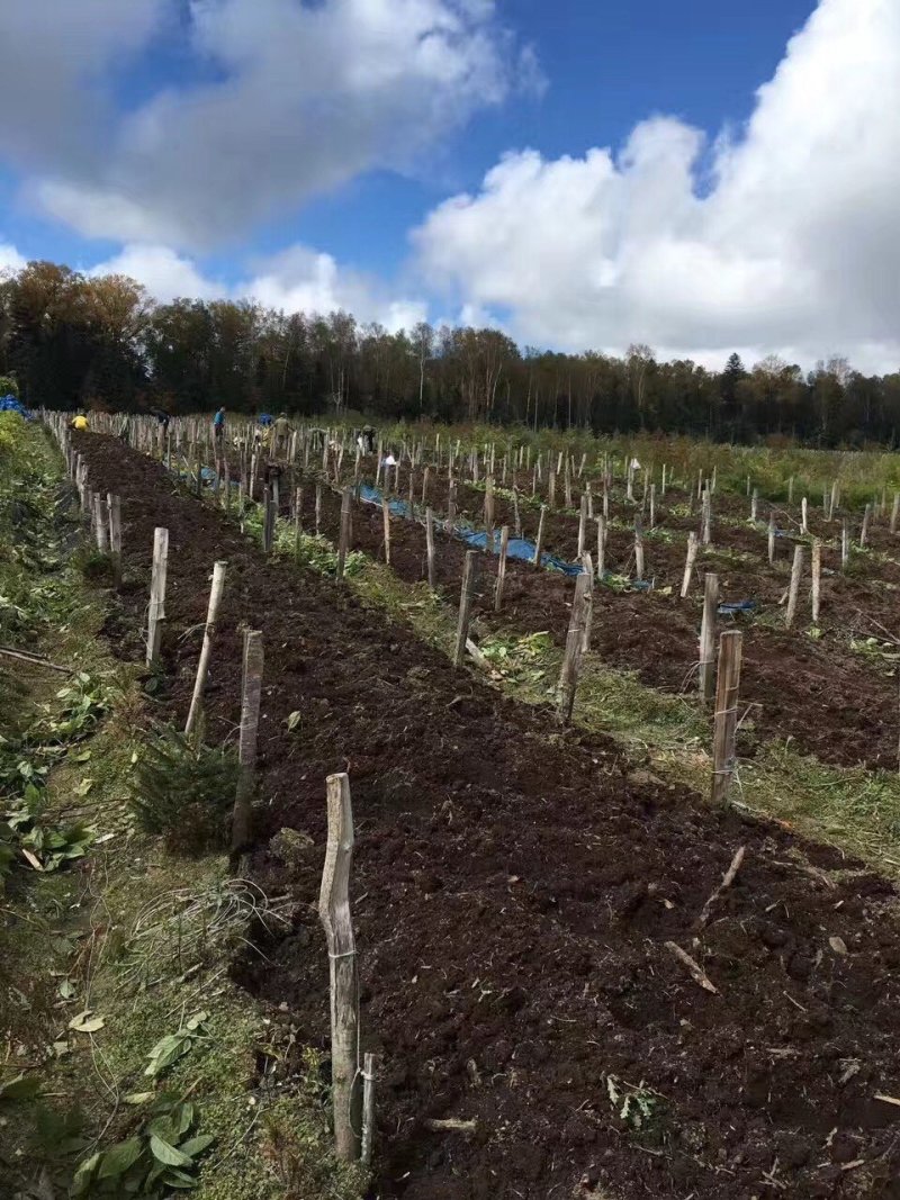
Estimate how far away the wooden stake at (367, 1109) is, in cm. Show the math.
Edge pixels: (369, 1053), (367, 1167)
Real size ≈ 33.6 cm
Size in pixels = √((369 - 367)² + (1167 - 1053)²) = 114 px
Focal length ≈ 810 px
Depth = focal length · real size / size in pixels = 810 · 33.6 / 114 = 238.7 cm
